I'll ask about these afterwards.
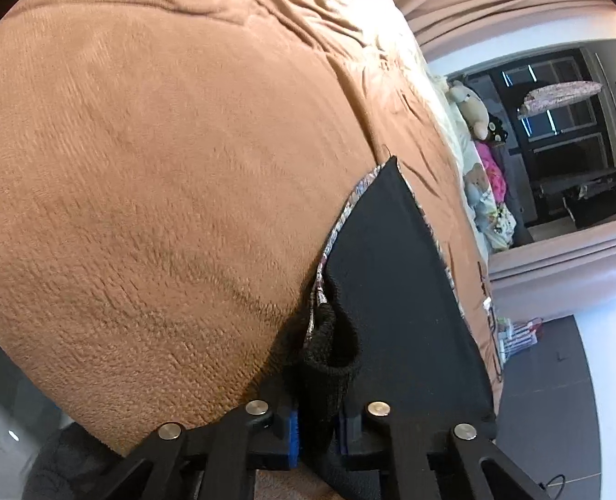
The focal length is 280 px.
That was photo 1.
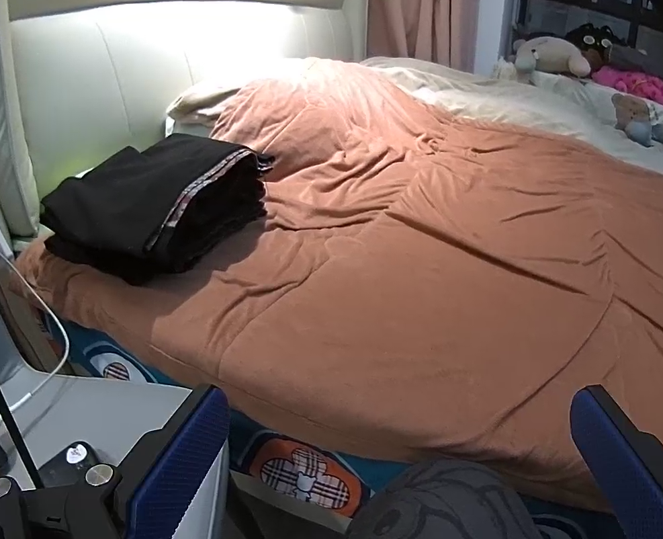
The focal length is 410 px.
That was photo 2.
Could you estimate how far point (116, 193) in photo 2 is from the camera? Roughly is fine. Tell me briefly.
46 centimetres from the camera.
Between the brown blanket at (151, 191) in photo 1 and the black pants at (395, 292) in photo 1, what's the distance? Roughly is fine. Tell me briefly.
Best guess: 19 centimetres.
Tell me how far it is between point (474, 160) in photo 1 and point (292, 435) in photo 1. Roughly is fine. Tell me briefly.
About 181 centimetres, straight-line.
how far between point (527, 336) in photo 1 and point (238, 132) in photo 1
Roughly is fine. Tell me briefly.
Roughly 221 centimetres.
